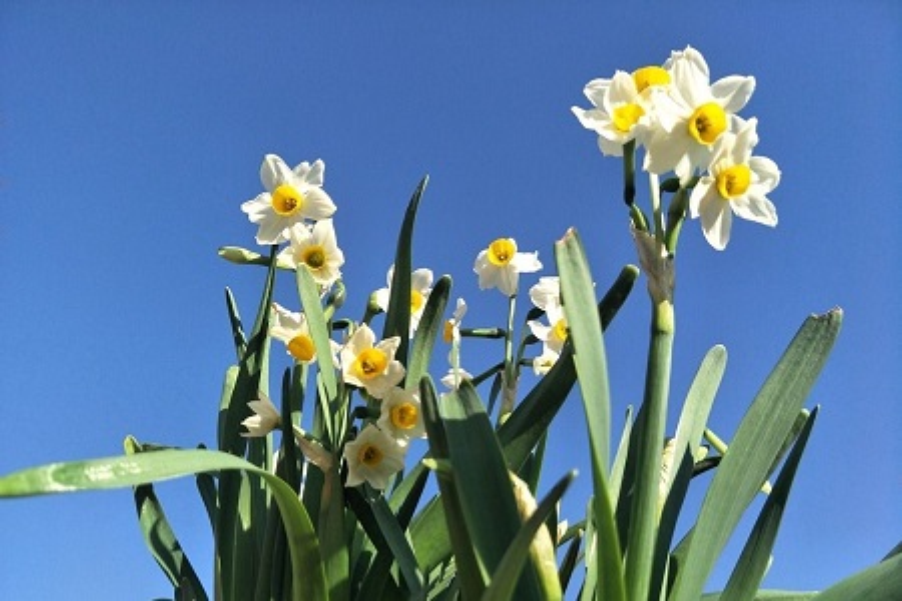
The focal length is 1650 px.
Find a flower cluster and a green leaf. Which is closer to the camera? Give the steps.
Flower cluster: at (688, 137), depth ≈ 57.5 cm
Green leaf: at (403, 279), depth ≈ 69.9 cm
Comparison: 57.5 < 69.9
Answer: flower cluster
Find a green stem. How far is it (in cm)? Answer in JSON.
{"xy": [508, 367], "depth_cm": 71.1}
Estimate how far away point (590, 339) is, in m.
0.561
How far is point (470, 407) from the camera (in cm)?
58.1
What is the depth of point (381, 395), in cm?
65.5
